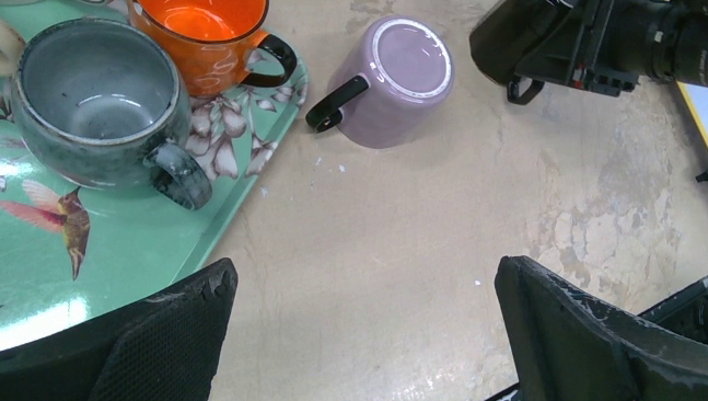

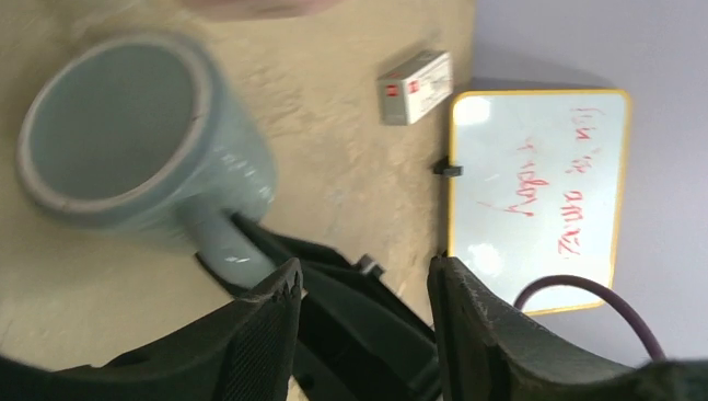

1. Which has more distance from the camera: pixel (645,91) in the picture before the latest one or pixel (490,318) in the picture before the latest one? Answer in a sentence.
Comparing pixel (490,318) in the picture before the latest one with pixel (645,91) in the picture before the latest one, the object at greater depth is pixel (645,91) in the picture before the latest one.
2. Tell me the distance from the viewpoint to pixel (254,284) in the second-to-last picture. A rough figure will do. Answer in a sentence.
Along the camera's viewing axis, pixel (254,284) in the second-to-last picture is 14 inches out.
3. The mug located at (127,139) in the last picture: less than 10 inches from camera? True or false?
true
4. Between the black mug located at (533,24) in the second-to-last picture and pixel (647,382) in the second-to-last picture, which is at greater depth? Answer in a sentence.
Measured from the camera, the farther of the black mug located at (533,24) in the second-to-last picture and pixel (647,382) in the second-to-last picture is the black mug located at (533,24) in the second-to-last picture.
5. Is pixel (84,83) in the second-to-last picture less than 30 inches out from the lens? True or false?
true
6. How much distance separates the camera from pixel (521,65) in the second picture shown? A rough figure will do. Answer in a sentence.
Pixel (521,65) in the second picture shown lies at roughly 29 inches from the camera.
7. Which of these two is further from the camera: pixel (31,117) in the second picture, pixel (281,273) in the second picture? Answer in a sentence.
Between pixel (281,273) in the second picture and pixel (31,117) in the second picture, the one that lies farther from the camera is pixel (31,117) in the second picture.
